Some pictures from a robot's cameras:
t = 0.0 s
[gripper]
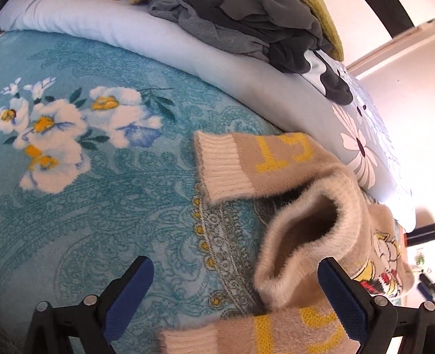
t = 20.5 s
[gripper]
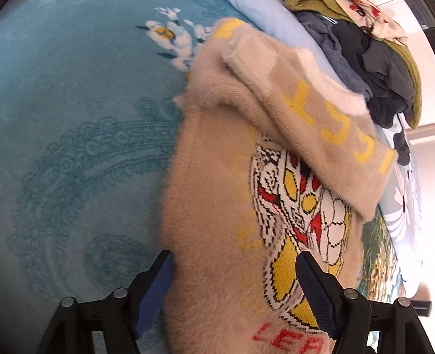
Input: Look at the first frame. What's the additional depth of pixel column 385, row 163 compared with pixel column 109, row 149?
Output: 0.310 metres
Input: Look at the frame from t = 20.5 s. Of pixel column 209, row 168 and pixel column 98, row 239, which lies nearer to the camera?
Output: Pixel column 98, row 239
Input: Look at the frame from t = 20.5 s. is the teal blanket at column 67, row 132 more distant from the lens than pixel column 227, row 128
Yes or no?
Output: No
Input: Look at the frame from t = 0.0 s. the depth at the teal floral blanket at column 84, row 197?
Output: 0.146 metres
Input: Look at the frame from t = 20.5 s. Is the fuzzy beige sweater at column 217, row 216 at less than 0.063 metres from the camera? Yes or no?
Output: No
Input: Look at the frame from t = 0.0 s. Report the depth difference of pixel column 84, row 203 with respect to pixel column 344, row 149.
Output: -0.188 metres
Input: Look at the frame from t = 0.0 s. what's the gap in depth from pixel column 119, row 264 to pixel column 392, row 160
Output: 0.498 metres
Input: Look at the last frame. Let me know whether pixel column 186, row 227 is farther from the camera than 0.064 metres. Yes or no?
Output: Yes
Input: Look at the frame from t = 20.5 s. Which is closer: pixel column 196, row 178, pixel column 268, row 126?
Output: Pixel column 196, row 178
